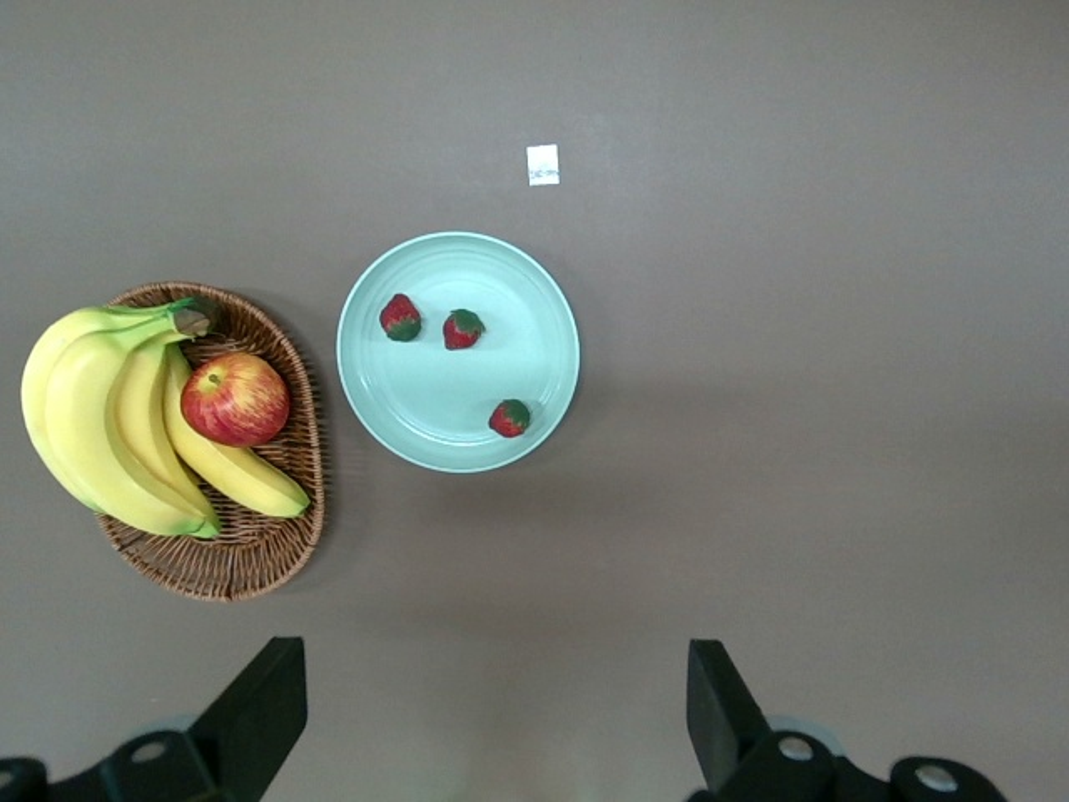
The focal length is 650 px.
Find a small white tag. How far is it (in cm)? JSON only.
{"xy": [543, 171], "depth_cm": 51.6}
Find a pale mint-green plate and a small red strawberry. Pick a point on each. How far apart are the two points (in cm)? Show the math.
Pale mint-green plate: pixel (421, 396), depth ≈ 55.7 cm
Small red strawberry: pixel (461, 329), depth ≈ 51.3 cm
Offset in the image plane ≈ 6.5 cm
Depth offset = 55.7 - 51.3 = 4.4 cm
Total distance = sqrt(offset in the image plane^2 + depth offset^2) = sqrt(6.5^2 + 4.4^2) = 7.8 cm
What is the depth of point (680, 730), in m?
0.628
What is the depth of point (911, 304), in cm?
53.1
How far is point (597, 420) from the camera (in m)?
0.561
